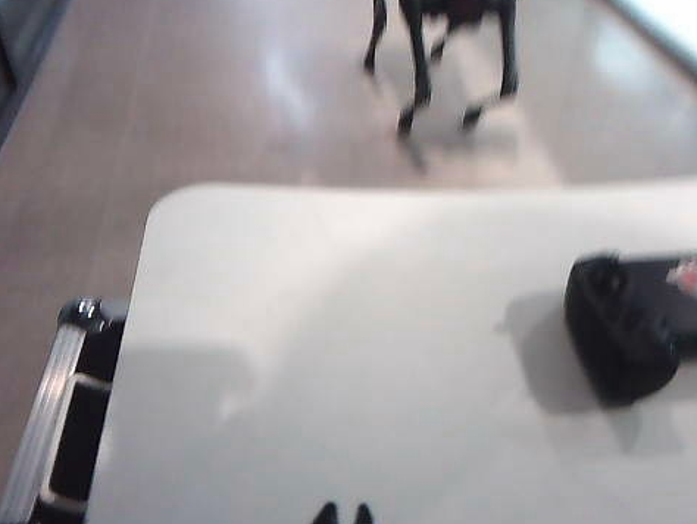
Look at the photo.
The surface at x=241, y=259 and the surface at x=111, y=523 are 8 in apart.
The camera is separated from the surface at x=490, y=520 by 14 in.
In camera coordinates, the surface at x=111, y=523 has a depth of 14 in.
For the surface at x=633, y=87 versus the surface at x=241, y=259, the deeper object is the surface at x=633, y=87.
